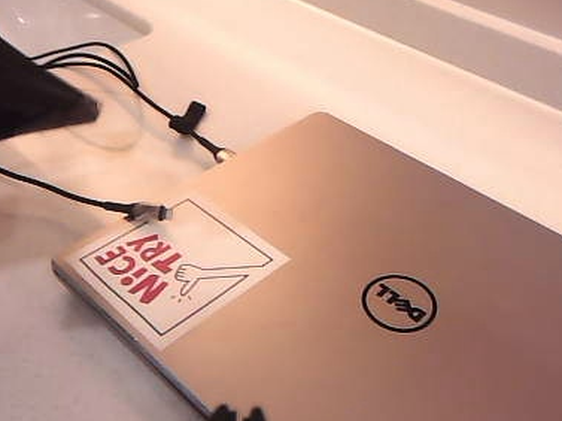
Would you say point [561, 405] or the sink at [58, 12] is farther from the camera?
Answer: the sink at [58, 12]
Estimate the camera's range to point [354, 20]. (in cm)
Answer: about 66.2 centimeters
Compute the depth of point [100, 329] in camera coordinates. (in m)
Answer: about 0.372 meters
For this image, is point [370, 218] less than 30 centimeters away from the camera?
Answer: no
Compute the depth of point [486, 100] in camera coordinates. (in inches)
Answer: about 22.1 inches
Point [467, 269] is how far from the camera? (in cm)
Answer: about 38.3 centimeters
